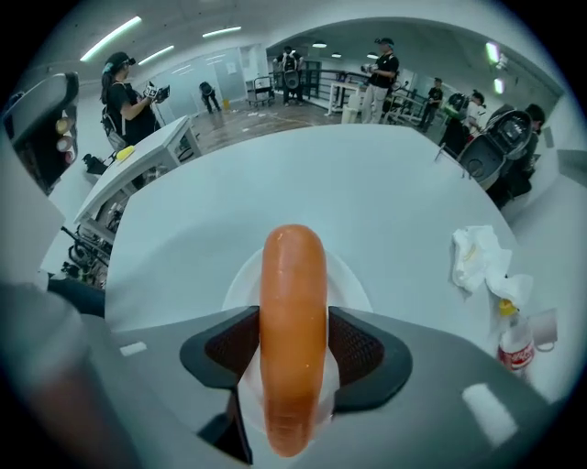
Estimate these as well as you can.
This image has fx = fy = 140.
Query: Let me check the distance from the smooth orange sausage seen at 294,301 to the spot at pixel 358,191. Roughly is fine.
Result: I'd say 171mm.
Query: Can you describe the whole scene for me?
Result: A gripper with dark fingertips holds an orange sausage above a white plate on a large pale table. Crumpled white tissue and a bottle with a red label are off to the right. Several people are standing or working in the large, bright room behind the table.
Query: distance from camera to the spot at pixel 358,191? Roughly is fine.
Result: Roughly 184mm.
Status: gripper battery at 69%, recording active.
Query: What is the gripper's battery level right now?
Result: The gripper's battery is at 69%.
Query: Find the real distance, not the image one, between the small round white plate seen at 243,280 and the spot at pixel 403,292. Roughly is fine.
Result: I'd say 167mm.
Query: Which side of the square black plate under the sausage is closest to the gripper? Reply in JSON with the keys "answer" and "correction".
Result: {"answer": null, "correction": "The plate under the sausage is round and white, not square and black."}
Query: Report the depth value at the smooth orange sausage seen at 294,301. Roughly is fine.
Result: The camera is 87mm from the smooth orange sausage seen at 294,301.
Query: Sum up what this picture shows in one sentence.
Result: A wide-angle view shows a gripper holding a sausage over a plate on a pale table, with people in a large room beyond.
